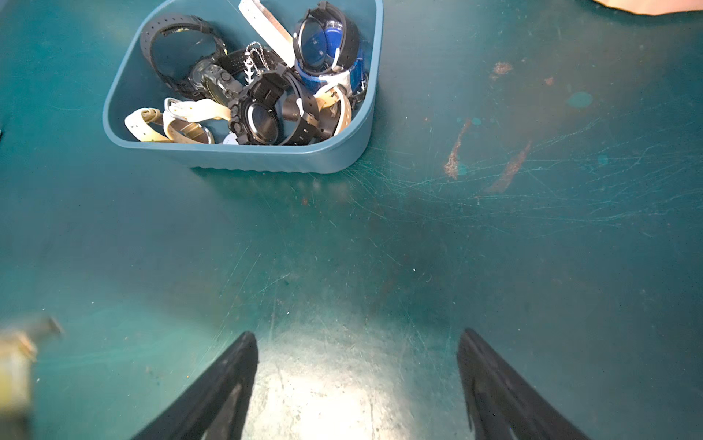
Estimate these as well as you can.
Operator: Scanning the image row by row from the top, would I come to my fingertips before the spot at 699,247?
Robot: no
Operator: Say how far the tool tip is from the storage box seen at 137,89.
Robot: 0.303 m
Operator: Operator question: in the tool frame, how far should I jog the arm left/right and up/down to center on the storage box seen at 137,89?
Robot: left 0.211 m, up 0.081 m
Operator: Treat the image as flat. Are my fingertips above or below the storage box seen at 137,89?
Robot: below
